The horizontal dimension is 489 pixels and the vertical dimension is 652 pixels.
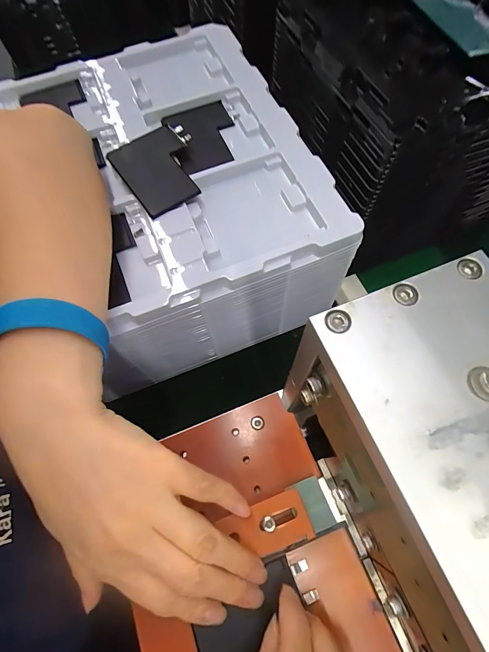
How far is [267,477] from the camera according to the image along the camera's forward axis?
0.231 meters

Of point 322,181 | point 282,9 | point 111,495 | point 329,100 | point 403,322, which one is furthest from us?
point 282,9

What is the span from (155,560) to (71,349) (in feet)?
0.390

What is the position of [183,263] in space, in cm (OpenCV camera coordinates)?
(-4.6, -4.7, 25.6)

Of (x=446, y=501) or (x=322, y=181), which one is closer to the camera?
(x=446, y=501)

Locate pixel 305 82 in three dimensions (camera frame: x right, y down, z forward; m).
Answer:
(0.061, -0.243, 0.340)

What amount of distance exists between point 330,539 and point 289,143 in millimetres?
311

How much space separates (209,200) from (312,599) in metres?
0.301

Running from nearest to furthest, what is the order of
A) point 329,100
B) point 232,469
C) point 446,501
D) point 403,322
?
point 446,501
point 403,322
point 232,469
point 329,100

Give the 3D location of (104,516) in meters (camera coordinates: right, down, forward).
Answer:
(-0.069, 0.094, 0.168)

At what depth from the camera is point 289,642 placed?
0.165 meters

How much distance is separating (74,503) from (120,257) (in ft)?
0.588

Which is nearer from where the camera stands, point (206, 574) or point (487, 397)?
point (487, 397)

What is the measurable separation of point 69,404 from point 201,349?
166mm

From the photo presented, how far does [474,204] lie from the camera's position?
0.390 metres

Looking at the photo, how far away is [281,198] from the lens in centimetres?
29.4

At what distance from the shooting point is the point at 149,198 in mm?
286

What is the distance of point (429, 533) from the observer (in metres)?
0.106

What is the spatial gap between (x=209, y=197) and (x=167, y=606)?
29.0 cm

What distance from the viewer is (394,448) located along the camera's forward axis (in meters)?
0.112

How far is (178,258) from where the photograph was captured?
258mm

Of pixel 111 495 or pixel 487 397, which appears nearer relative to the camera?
pixel 487 397

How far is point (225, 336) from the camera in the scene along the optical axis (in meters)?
0.334
